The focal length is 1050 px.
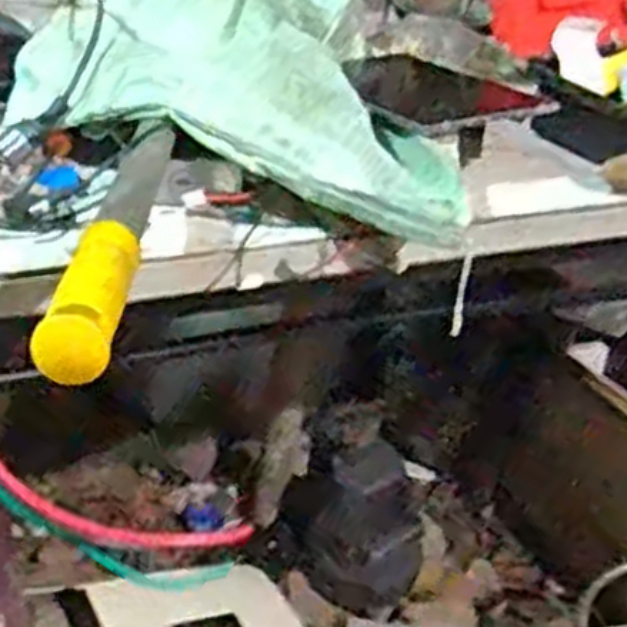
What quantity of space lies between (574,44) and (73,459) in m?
0.91

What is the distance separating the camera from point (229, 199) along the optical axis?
0.67 m

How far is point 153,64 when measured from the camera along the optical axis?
26.11 inches

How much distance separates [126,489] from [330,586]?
337 millimetres

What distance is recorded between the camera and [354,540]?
131.7cm

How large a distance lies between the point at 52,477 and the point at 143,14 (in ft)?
2.82

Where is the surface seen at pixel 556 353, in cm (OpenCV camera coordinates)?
(32.1, 5.4, 145.5)

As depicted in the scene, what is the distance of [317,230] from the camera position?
666mm

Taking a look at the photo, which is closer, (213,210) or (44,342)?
(44,342)

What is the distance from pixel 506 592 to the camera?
1402 millimetres

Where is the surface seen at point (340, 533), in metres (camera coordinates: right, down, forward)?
(0.032, 0.276, 1.325)

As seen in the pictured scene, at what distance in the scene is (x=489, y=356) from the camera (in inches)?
59.23

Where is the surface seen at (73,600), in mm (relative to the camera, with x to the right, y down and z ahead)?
(-290, 347, 1236)

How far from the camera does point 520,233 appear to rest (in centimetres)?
72.3

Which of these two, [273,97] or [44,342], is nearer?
[44,342]

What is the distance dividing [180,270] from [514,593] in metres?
0.92

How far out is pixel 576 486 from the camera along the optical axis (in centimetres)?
142.0

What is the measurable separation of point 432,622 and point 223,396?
1.399ft

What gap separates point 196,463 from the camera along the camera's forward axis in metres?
1.49

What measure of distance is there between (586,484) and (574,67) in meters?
0.69
